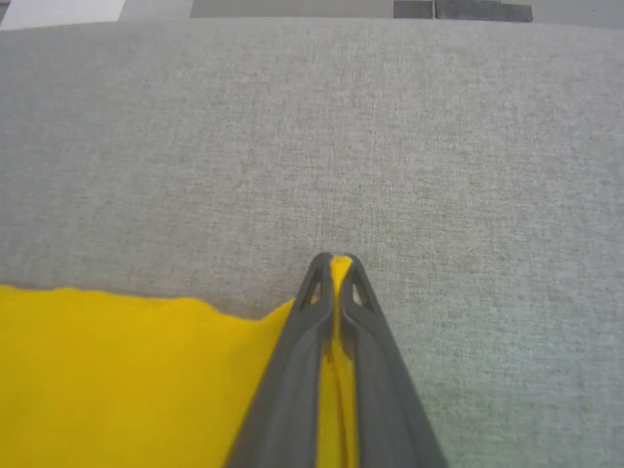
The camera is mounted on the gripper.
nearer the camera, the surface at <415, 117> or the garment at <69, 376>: The garment at <69, 376>.
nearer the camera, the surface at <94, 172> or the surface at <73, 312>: The surface at <73, 312>.
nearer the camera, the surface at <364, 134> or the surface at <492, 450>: The surface at <492, 450>.
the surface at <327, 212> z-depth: 12.3 cm.
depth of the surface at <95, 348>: 11.4 cm.
